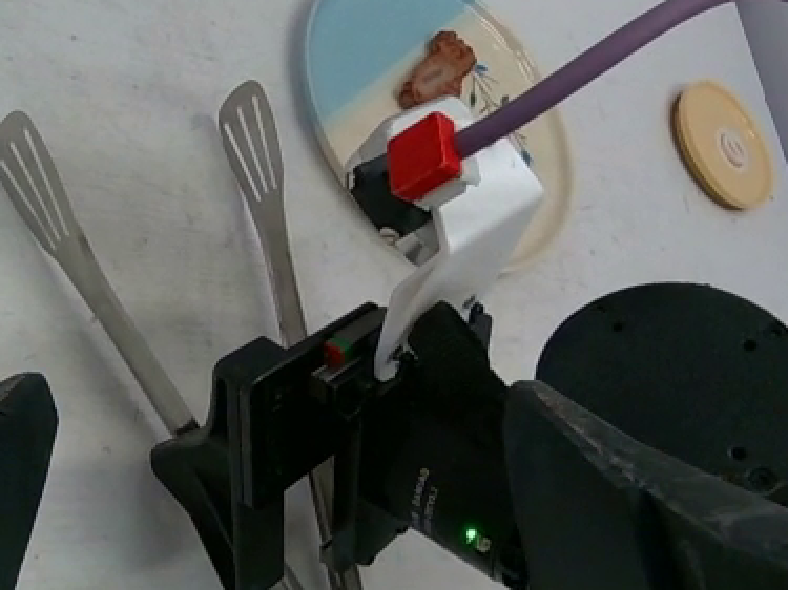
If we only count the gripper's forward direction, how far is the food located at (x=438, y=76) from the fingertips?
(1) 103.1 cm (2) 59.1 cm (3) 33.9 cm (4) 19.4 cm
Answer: (3)
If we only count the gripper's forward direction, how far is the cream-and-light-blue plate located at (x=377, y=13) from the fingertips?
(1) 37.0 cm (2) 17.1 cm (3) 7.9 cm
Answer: (1)
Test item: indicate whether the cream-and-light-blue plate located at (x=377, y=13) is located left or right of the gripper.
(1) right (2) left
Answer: (1)
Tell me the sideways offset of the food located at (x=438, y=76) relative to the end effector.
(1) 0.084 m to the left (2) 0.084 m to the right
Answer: (2)
